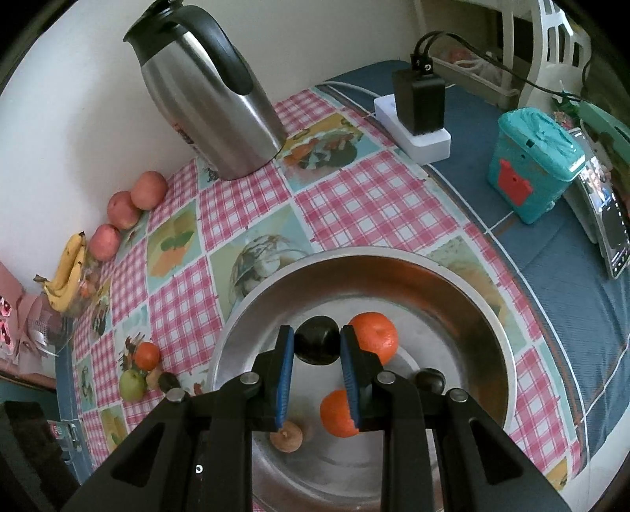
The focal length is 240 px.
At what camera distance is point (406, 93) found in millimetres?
164

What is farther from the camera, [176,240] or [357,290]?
[176,240]

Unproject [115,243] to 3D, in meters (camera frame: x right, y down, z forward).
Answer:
(-0.402, -0.055, 0.364)

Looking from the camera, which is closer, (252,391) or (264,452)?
(252,391)

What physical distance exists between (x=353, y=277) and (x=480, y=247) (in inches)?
4.65

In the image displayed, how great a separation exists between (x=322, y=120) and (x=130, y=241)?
15.82 inches

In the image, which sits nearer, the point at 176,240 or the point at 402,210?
the point at 402,210

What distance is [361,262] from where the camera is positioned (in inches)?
7.01

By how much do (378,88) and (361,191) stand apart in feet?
0.755

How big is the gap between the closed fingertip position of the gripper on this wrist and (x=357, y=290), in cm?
7.4

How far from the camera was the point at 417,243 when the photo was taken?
0.642ft

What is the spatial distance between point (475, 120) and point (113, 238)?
650 mm

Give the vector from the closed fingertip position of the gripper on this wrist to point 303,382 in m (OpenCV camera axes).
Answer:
(-0.010, 0.056, 0.056)

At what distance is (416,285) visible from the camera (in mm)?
166

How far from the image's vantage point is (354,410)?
7.1cm

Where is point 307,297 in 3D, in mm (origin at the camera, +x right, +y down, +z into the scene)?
(-5, 22, 200)

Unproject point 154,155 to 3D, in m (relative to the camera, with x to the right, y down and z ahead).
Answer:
(-0.302, -0.220, 0.347)

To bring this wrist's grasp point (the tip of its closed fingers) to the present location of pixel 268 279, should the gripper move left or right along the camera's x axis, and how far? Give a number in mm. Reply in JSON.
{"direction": "left", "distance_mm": 37}

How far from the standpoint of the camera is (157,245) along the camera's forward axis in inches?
12.37

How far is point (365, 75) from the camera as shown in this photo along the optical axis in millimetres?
327

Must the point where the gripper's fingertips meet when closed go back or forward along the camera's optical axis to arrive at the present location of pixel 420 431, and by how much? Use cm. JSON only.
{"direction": "back", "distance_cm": 7.8}

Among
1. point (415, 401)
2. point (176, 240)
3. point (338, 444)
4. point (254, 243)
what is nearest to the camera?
point (415, 401)

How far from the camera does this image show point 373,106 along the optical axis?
28.0cm

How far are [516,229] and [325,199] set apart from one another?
0.650 feet

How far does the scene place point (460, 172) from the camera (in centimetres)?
20.5

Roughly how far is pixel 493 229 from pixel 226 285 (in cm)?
27.2

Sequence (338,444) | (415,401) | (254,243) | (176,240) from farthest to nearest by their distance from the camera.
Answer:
1. (176,240)
2. (254,243)
3. (338,444)
4. (415,401)
